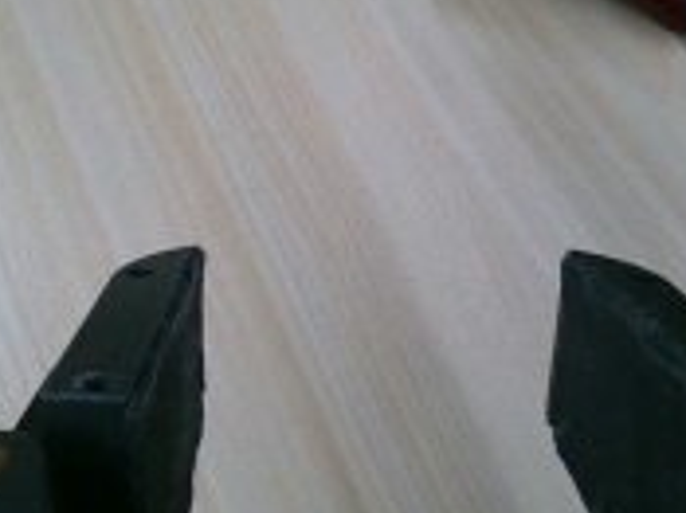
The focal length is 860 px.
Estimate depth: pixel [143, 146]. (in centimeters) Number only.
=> 19.6
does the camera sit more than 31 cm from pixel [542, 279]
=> no
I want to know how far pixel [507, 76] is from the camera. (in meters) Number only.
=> 0.202
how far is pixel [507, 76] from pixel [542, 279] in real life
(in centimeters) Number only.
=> 5.0
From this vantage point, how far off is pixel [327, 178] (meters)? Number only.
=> 0.194
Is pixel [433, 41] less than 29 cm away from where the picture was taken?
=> yes
